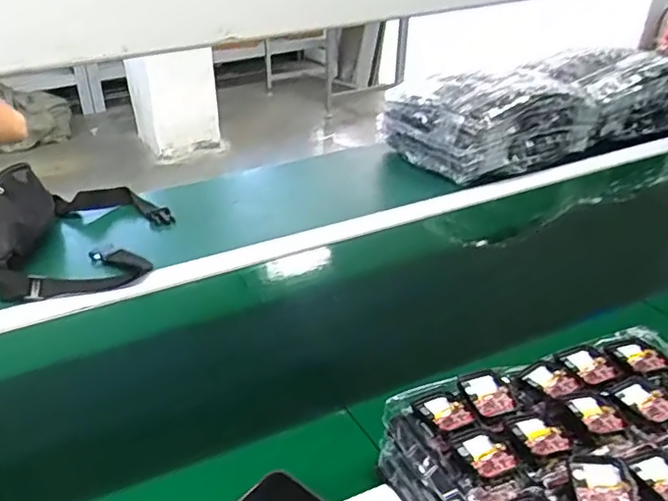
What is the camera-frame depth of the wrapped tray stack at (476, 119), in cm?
110.5
